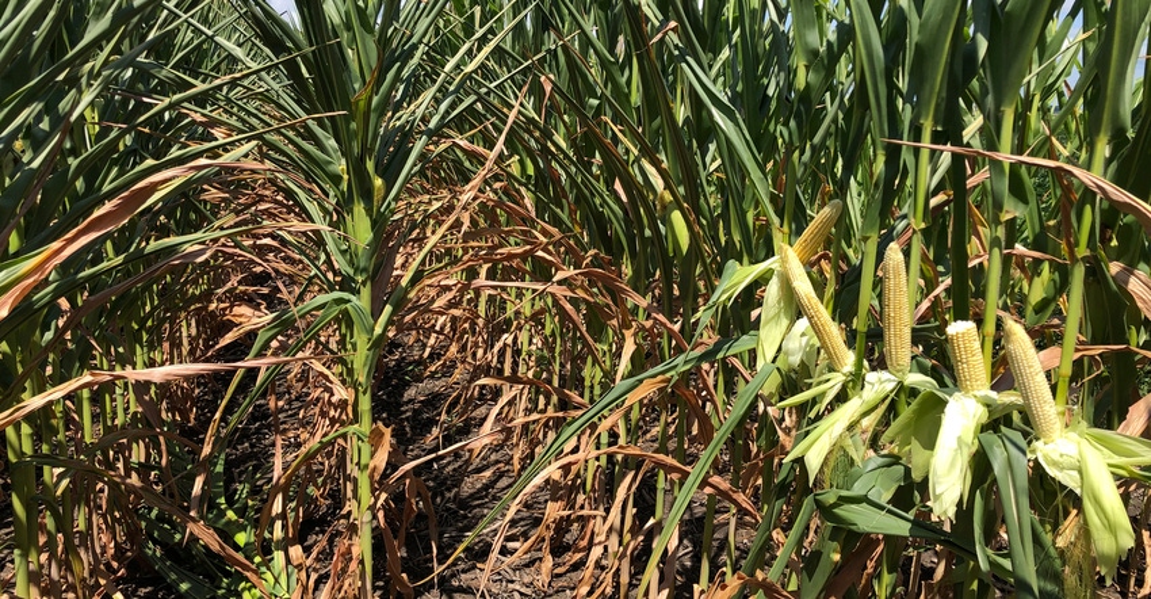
Prompt: Need depth of the exposed corn cob at (895, 313) from the camera. I need it in m. Return JSON.
Response: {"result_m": 1.80}

Prompt: Need depth of the corn husk leaf at (1104, 511) from the camera. I need it in m. Return JSON.
Response: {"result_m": 1.60}

Prompt: Can you tell whether the corn husk leaf at (1104, 511) is broader than 0.12 m? Return JSON.
Response: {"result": false}

